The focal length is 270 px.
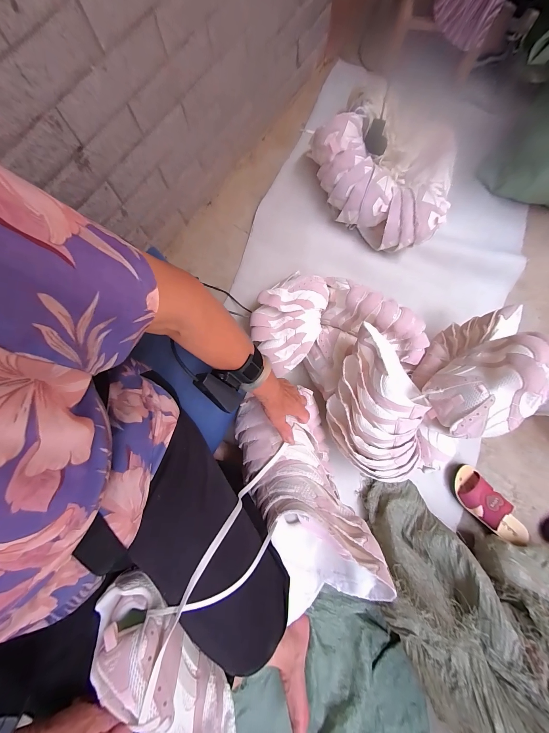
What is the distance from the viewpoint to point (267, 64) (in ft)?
2.357

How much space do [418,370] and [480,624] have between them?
0.507 m

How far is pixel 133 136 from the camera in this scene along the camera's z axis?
0.544 m

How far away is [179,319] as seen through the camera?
0.286 meters

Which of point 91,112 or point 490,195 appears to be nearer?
point 91,112

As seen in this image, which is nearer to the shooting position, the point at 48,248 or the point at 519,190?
the point at 48,248

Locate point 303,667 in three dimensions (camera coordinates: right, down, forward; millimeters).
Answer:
(62, 643, 578)

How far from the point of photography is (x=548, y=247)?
83.2cm

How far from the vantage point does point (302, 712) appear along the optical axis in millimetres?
541

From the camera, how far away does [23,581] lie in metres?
0.174

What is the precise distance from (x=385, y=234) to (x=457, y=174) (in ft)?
1.606

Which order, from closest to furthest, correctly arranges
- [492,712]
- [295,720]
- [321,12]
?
[492,712], [295,720], [321,12]

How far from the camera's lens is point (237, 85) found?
2.162 ft

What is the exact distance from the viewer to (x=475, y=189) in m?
0.877

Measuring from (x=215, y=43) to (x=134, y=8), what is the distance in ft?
0.681

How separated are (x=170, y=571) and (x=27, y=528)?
0.219 metres

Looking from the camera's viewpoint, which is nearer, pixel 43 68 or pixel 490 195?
pixel 43 68

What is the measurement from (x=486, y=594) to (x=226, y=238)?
3.497 ft

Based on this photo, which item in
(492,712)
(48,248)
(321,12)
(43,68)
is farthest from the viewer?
(321,12)

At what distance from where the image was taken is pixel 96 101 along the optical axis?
0.458 metres

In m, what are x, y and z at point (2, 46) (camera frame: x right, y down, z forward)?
(-0.345, -0.405, 0.343)

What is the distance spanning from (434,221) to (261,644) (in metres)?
0.889

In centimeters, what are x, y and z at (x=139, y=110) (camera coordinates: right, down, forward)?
(-26.2, -49.6, 52.4)
